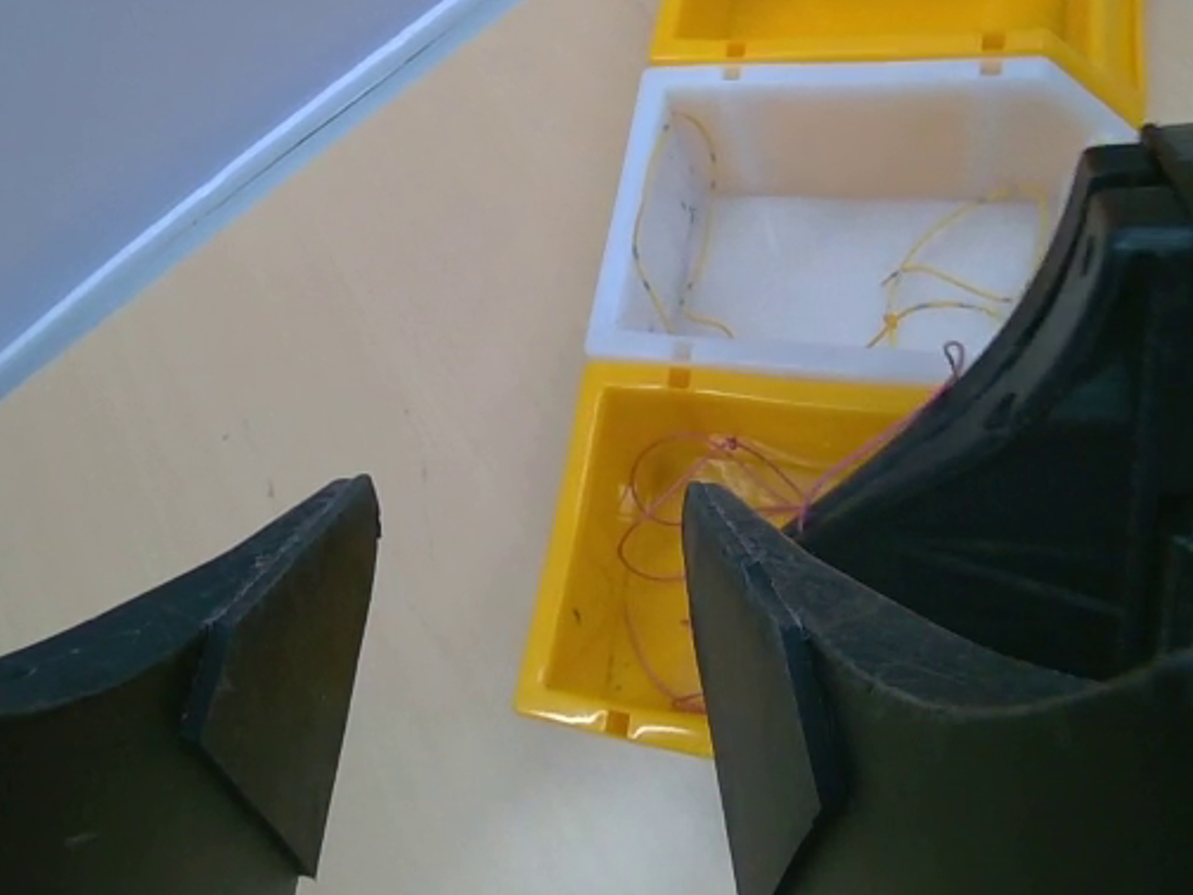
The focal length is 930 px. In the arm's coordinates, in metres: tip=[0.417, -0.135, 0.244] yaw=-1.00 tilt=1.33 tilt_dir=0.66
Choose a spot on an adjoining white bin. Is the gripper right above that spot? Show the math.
Adjoining white bin: pixel (784, 188)
Going straight down, the gripper lands at: (742, 675)
Gap right in the picture ≈ 0.038 m
Gap up in the picture ≈ 0.196 m
Picture right, in the arm's axes = (cos(yaw), sin(yaw)) = (cos(-1.00), sin(-1.00)) = (0.540, -0.841)
Picture up, in the arm's axes = (-sin(yaw), cos(yaw)) = (0.841, 0.540)
Move = gap right × picture right + gap up × picture up = 0.038 × (0.540, -0.841) + 0.196 × (0.841, 0.540) = (0.185, 0.074) m
Goal = tip + move = (0.417, -0.135) + (0.185, 0.074) = (0.602, -0.061) m
Length of the move = √(0.185² + 0.074²) = 0.199 m
Lined up (within 0.02 m)? 0.199 ≥ 0.02, so no
